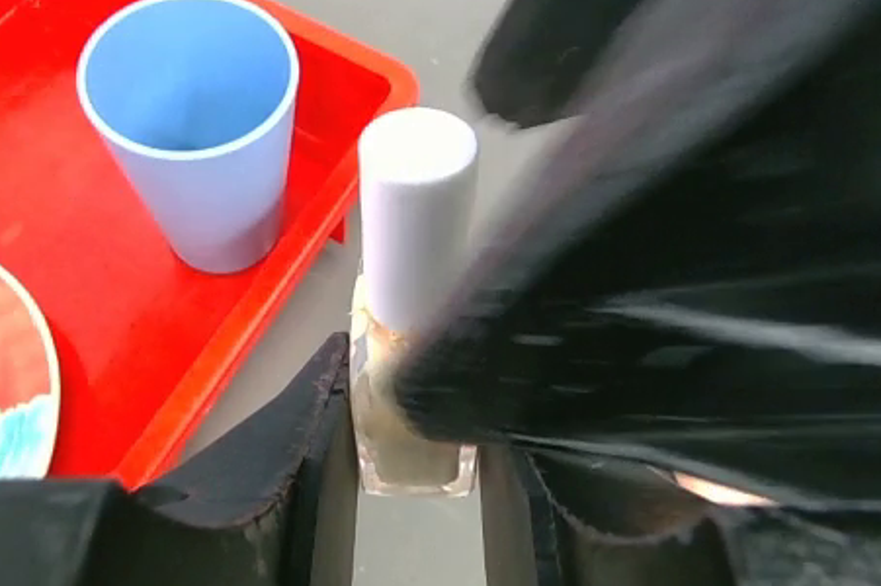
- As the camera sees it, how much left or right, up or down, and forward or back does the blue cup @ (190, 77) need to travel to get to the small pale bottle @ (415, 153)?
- right 4.2 inches, down 2.8 inches and back 10.6 inches
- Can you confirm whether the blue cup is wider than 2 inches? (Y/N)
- Y
